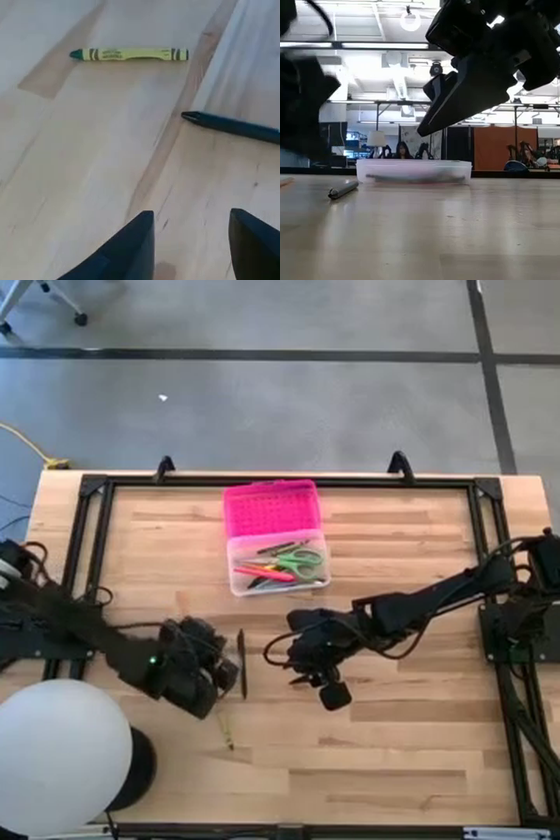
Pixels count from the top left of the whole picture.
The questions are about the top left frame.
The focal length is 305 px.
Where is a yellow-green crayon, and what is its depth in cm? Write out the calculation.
Position in the image: (128, 54)
Endpoints: (69, 54), (188, 54)
Size in pixels = 188 - 69 = 119 px
Actual size ≈ 9.0 cm
Distance = focal length * actual size / size in pixels = 305 * 9.0 / 119 = 23.1 cm
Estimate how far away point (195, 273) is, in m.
0.168
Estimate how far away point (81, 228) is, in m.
0.180
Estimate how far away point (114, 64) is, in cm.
23.2
